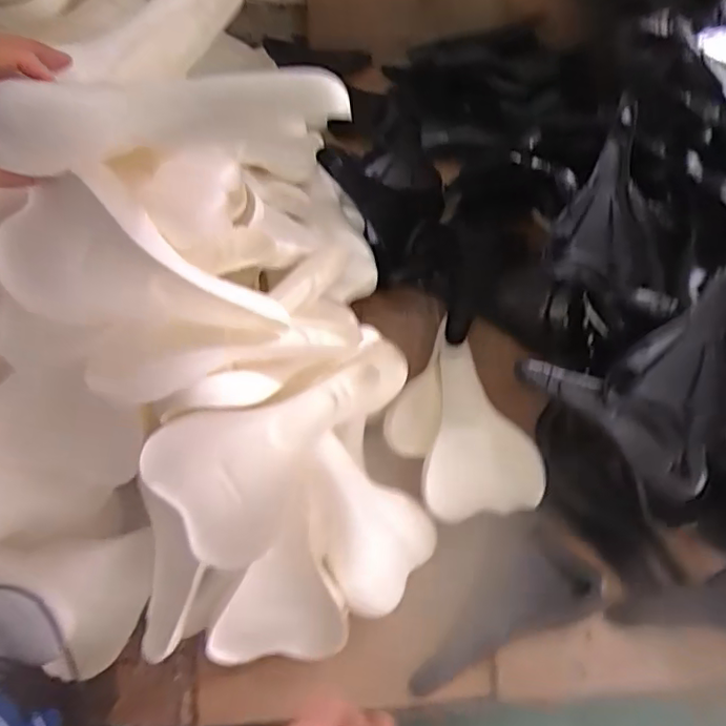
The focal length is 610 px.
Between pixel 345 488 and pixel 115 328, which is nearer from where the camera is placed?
pixel 115 328

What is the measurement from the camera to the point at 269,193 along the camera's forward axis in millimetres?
815

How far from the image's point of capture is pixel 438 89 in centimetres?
118.0

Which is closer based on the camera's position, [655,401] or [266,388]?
[266,388]

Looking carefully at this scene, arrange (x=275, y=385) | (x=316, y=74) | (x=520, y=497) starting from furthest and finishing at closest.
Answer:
(x=520, y=497) > (x=275, y=385) > (x=316, y=74)

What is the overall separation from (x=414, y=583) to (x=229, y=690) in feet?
0.837

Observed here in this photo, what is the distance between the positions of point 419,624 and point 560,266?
1.574ft

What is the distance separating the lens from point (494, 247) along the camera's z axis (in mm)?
1020

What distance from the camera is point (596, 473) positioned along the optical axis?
0.780 meters

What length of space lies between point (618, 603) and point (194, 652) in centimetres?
53.3

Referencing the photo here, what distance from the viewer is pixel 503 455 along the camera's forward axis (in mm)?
802

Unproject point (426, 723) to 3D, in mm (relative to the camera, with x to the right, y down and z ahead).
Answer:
(140, 801, 1358)

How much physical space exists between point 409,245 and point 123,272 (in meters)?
0.543

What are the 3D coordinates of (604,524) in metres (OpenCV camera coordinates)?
(0.319, 0.214, 0.809)

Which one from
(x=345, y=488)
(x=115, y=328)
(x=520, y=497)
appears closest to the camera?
(x=115, y=328)

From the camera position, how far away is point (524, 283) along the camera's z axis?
930 millimetres

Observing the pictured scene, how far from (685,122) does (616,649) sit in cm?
71.1

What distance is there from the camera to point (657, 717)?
1249mm

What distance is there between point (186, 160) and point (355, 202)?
436mm

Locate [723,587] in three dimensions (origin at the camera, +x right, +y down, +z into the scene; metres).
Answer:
(0.445, 0.278, 0.759)

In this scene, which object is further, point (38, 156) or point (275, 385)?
point (275, 385)

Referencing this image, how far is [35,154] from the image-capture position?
0.446 m

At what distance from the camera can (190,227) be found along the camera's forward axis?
0.531 m
